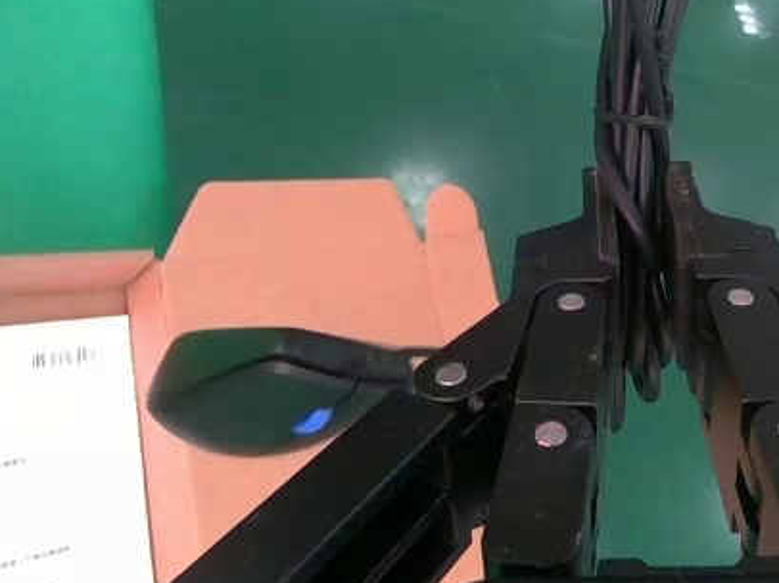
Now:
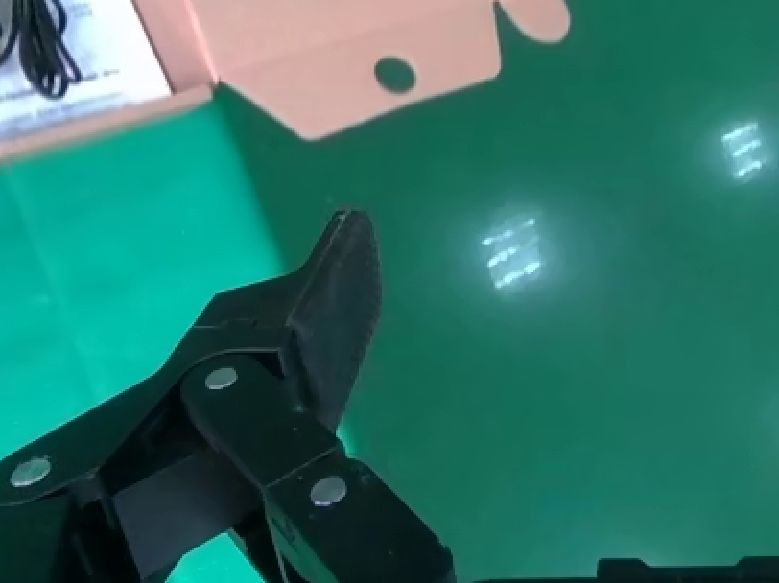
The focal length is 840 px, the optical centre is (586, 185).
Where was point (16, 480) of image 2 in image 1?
on the gripper
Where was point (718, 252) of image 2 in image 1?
out of view
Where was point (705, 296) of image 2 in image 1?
out of view
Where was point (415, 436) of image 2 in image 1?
out of view
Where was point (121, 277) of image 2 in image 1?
out of view
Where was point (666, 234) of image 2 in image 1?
out of view
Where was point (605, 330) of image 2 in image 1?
out of view
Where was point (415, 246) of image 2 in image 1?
out of view
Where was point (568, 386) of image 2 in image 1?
out of view
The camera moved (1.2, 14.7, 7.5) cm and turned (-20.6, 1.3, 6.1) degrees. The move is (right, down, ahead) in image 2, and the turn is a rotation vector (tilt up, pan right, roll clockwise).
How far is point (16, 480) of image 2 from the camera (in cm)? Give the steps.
Match in image 1: it moves with the camera, so can't triangulate
Estimated depth ≈ 8.7 cm
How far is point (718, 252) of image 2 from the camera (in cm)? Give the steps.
Match in image 1: out of view, so can't triangulate
Estimated depth ≈ 67.8 cm
